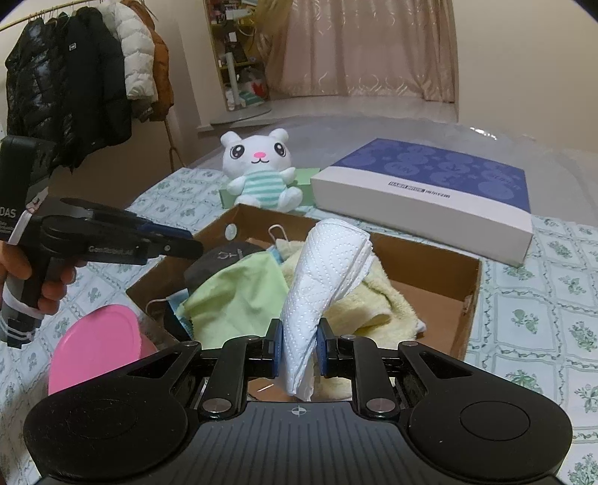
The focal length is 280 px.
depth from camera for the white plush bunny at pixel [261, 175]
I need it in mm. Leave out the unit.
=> 444
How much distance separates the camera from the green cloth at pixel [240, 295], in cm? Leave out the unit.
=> 26.9
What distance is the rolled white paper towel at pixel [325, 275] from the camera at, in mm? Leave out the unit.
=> 152
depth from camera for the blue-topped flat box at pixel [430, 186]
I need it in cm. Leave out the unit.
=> 37.8
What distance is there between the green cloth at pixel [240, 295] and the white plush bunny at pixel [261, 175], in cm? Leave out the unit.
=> 24.5
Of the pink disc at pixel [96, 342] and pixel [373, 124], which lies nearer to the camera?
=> pink disc at pixel [96, 342]
